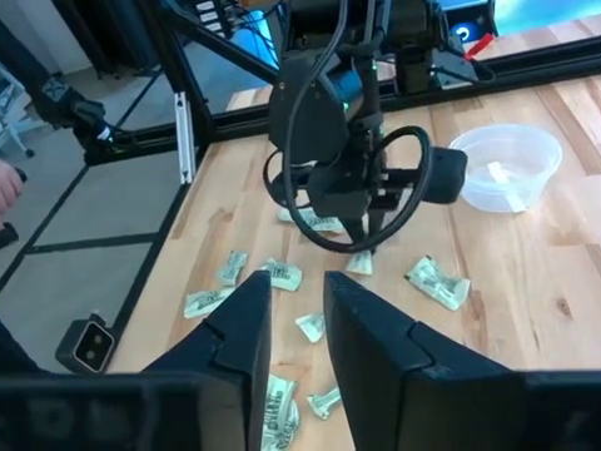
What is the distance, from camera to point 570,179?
0.46m

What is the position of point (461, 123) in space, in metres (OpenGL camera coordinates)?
(0.223, 0.142, -0.586)

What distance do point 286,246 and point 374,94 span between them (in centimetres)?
21.2

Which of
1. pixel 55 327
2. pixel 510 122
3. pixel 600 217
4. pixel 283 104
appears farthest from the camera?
pixel 55 327

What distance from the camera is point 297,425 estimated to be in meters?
0.34

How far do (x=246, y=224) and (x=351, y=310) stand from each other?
1.527ft

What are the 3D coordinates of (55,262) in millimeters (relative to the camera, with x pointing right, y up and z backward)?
(-1276, -193, -2015)

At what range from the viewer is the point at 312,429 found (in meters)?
0.34

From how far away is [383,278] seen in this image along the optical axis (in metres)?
0.43

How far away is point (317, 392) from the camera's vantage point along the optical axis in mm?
359

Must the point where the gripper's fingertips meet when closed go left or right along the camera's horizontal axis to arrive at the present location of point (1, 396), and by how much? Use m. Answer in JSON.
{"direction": "left", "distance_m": 0.026}

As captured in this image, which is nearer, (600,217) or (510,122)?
(600,217)

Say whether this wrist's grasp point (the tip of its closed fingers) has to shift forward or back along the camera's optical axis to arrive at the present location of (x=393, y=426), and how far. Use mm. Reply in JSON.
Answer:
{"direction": "back", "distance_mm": 42}

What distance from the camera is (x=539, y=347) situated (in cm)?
34.5

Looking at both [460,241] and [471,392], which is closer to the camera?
[471,392]

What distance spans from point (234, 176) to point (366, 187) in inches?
13.36

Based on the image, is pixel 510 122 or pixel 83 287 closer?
pixel 510 122

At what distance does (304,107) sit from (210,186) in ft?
1.22

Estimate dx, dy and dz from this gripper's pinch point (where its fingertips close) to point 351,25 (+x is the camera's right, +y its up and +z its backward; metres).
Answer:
(0.038, 0.175, -0.212)

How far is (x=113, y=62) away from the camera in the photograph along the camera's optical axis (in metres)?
3.58

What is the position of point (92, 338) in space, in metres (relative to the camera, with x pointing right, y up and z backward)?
(-0.220, -0.120, -0.412)

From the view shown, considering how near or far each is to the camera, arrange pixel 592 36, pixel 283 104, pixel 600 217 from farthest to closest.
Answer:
pixel 592 36 > pixel 600 217 > pixel 283 104

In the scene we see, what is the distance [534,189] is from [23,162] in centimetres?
368.2

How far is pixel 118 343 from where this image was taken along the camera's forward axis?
0.45 meters

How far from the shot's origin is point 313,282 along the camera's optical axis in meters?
0.45

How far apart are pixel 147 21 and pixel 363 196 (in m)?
0.45

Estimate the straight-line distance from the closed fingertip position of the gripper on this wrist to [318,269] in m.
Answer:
0.35
